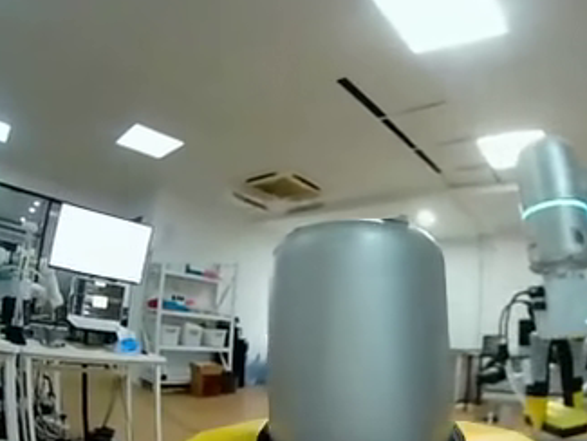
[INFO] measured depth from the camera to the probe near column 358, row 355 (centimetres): 8
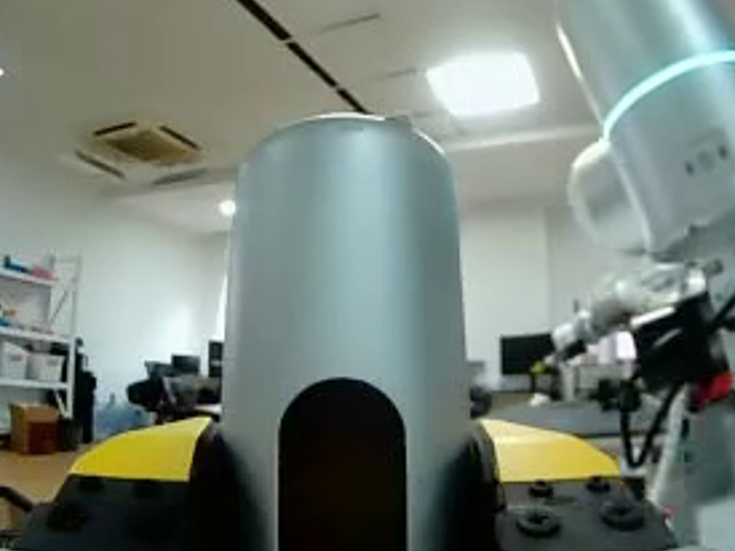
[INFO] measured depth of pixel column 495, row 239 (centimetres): 501
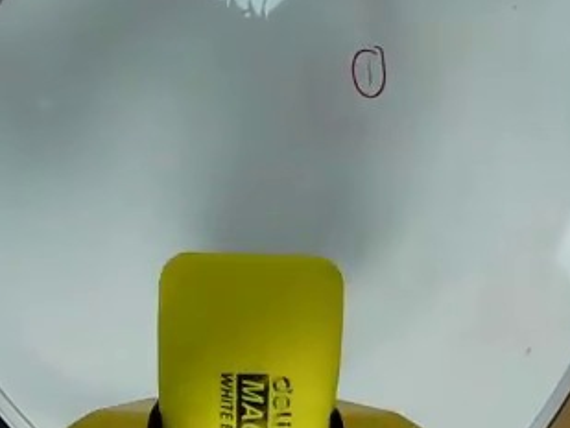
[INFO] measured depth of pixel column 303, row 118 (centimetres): 24
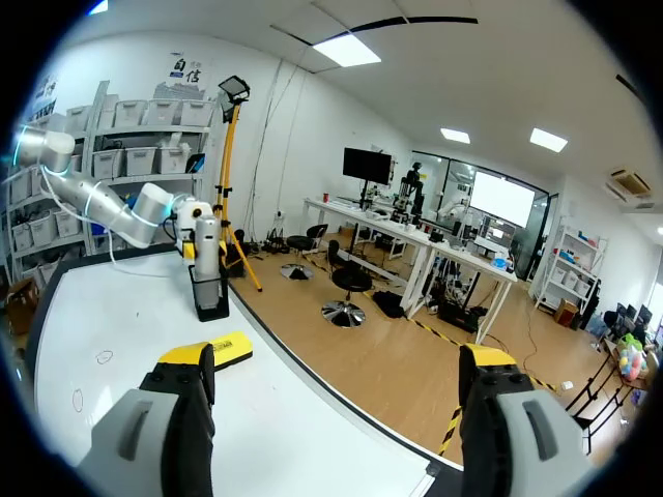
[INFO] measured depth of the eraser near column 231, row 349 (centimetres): 31
